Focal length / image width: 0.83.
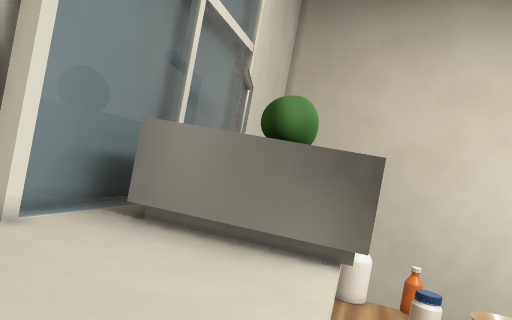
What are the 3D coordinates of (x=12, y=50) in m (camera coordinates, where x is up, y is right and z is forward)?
(0.154, -0.343, 0.599)

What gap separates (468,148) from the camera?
2310 millimetres

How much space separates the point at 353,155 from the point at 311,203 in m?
0.105

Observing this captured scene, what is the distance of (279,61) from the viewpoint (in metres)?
2.288

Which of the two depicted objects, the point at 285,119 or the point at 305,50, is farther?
the point at 305,50

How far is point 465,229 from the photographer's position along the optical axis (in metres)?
2.294

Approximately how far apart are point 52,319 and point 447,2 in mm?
2587

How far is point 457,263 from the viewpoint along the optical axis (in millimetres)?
2296

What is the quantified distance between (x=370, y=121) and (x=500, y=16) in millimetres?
880

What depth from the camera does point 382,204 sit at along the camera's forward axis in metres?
2.402

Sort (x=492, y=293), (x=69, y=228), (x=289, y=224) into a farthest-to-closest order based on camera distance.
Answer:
(x=492, y=293) → (x=289, y=224) → (x=69, y=228)

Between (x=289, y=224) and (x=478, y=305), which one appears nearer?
(x=289, y=224)

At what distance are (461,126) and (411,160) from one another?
1.048ft

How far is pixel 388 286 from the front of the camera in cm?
237.4

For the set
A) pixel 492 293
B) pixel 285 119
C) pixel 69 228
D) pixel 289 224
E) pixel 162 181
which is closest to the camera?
pixel 69 228

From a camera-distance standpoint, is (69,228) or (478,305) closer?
(69,228)

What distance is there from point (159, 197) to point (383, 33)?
2.063 metres

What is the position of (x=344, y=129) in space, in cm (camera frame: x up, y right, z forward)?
(17.7, 51.5, 247.2)

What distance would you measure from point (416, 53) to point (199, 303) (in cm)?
232.5

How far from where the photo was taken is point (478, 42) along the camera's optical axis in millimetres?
2323

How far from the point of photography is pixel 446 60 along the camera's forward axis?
92.82 inches

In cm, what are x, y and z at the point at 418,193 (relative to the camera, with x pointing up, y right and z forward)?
(-18.6, 90.3, 236.0)

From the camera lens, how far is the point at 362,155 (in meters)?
0.692
